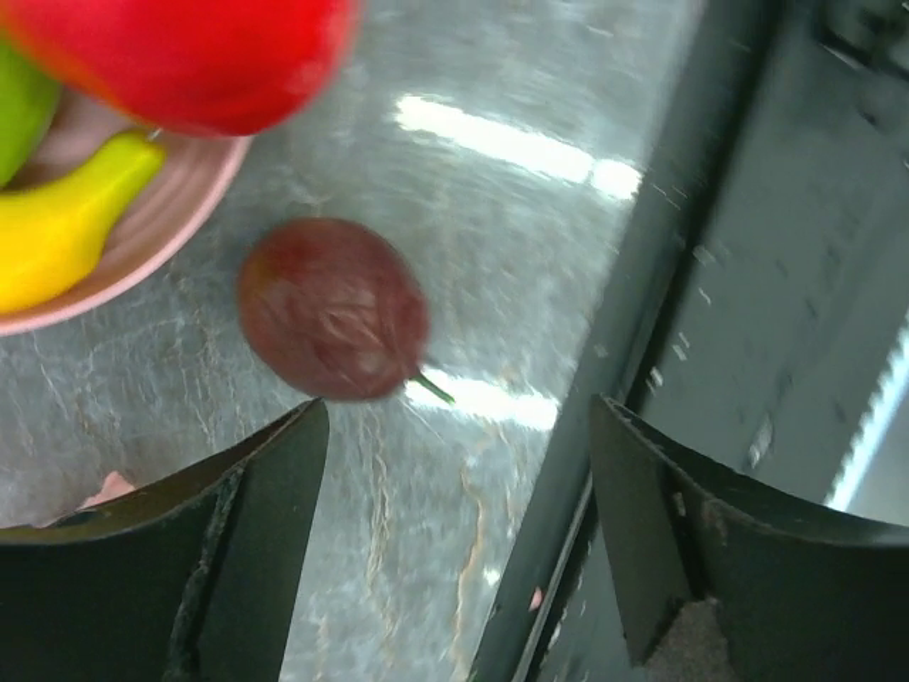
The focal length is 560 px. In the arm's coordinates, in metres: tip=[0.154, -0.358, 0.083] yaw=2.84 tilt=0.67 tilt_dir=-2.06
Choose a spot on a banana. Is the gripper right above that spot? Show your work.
Banana: pixel (58, 223)
Where the gripper would land: (431, 350)
Offset right in the image: about -0.109 m
Offset up in the image: about 0.050 m
Image right, in the arm's axes = (cos(yaw), sin(yaw)) = (cos(2.84), sin(2.84)) = (-0.955, 0.297)
Image up, in the arm's axes = (-sin(yaw), cos(yaw)) = (-0.297, -0.955)
Move = offset right * image right + offset up * image up = -0.109 * (-0.955, 0.297) + 0.050 * (-0.297, -0.955) = (0.089, -0.080) m
New position = tip + move = (0.154, -0.358) + (0.089, -0.080) = (0.243, -0.438) m
Distance to move = sqrt(0.089^2 + (-0.080)^2) = 0.120 m
Lined up (within 0.02 m)? 0.120 >= 0.02, so no
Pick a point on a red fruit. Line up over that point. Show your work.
Red fruit: pixel (333, 304)
Where the gripper would land: (431, 350)
Offset right in the image: about -0.032 m
Offset up in the image: about 0.027 m
Image right, in the arm's axes = (cos(yaw), sin(yaw)) = (cos(2.84), sin(2.84)) = (-0.955, 0.297)
Image up, in the arm's axes = (-sin(yaw), cos(yaw)) = (-0.297, -0.955)
Move = offset right * image right + offset up * image up = -0.032 * (-0.955, 0.297) + 0.027 * (-0.297, -0.955) = (0.023, -0.035) m
New position = tip + move = (0.154, -0.358) + (0.023, -0.035) = (0.177, -0.393) m
Distance to move = sqrt(0.023^2 + (-0.035)^2) = 0.042 m
Lined up to begin with (within 0.02 m)? 0.042 >= 0.02, so no
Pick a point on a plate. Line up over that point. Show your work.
Plate: pixel (178, 202)
Where the gripper would land: (431, 350)
Offset right in the image: about -0.080 m
Offset up in the image: about 0.057 m
Image right, in the arm's axes = (cos(yaw), sin(yaw)) = (cos(2.84), sin(2.84)) = (-0.955, 0.297)
Image up, in the arm's axes = (-sin(yaw), cos(yaw)) = (-0.297, -0.955)
Move = offset right * image right + offset up * image up = -0.080 * (-0.955, 0.297) + 0.057 * (-0.297, -0.955) = (0.059, -0.078) m
New position = tip + move = (0.154, -0.358) + (0.059, -0.078) = (0.213, -0.436) m
Distance to move = sqrt(0.059^2 + (-0.078)^2) = 0.098 m
Lined up to begin with (within 0.02 m)? 0.098 >= 0.02, so no
